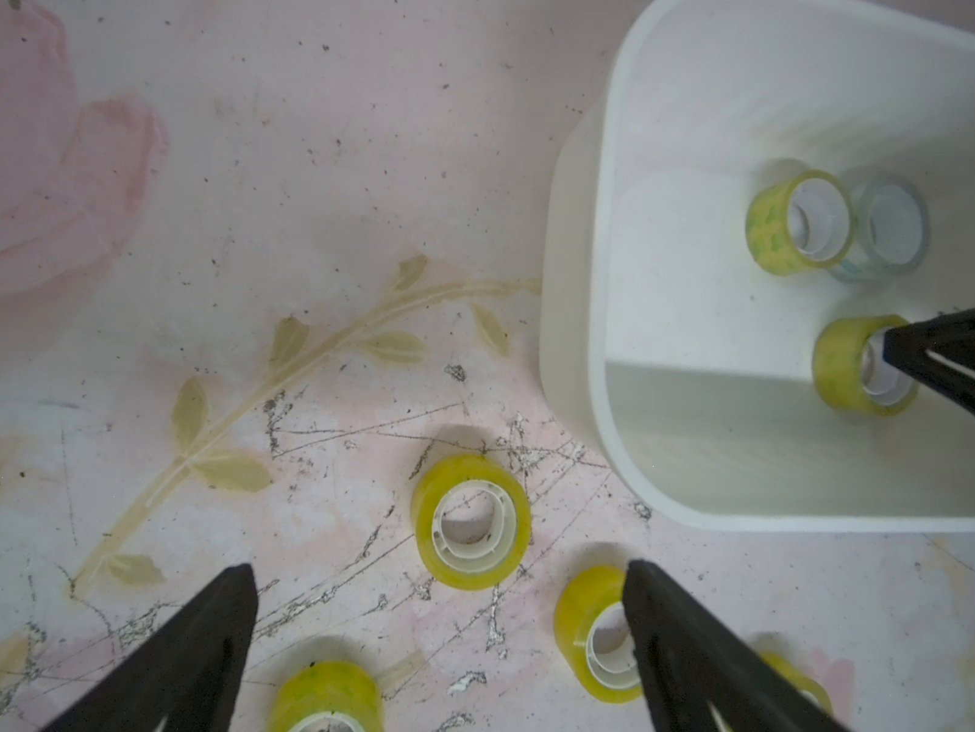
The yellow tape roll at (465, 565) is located 7.9 centimetres from the end effector's fingertips.
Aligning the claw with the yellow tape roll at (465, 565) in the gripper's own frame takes 1.0 centimetres to the right and 5.9 centimetres down.
